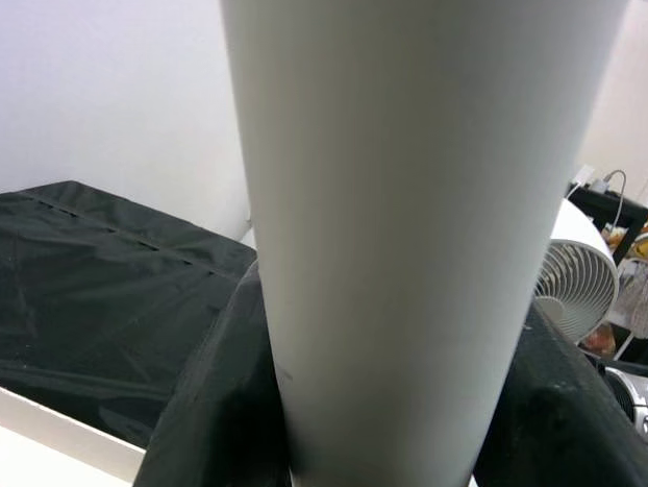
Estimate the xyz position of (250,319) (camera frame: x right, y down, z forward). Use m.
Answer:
(-0.012, 0.012, 0.067)

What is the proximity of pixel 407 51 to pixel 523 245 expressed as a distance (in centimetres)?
3.0

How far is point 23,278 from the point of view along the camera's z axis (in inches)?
17.02

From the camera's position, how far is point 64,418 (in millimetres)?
294

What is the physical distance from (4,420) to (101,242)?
28.9 centimetres

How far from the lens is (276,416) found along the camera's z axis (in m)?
0.061

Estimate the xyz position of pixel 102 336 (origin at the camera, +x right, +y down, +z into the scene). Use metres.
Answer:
(-0.204, 0.086, 0.390)

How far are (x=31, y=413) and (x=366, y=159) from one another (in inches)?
13.71

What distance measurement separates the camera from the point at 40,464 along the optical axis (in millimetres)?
267

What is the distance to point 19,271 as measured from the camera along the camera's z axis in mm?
440

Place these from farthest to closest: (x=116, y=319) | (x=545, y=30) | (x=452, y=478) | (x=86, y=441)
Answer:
1. (x=116, y=319)
2. (x=86, y=441)
3. (x=452, y=478)
4. (x=545, y=30)

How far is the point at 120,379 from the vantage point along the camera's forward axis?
348 mm

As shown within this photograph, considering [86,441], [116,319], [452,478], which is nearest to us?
[452,478]

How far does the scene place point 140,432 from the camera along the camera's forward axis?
0.304 m

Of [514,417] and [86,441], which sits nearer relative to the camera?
[514,417]

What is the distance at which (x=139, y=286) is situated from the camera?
0.477m

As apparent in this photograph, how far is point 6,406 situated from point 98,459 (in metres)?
0.084

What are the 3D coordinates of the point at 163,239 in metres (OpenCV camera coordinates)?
(-0.223, -0.006, 0.589)

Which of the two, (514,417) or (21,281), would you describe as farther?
(21,281)

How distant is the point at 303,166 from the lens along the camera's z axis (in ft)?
0.168

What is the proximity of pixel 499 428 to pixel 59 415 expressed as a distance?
33.0 cm

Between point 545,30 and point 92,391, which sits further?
point 92,391
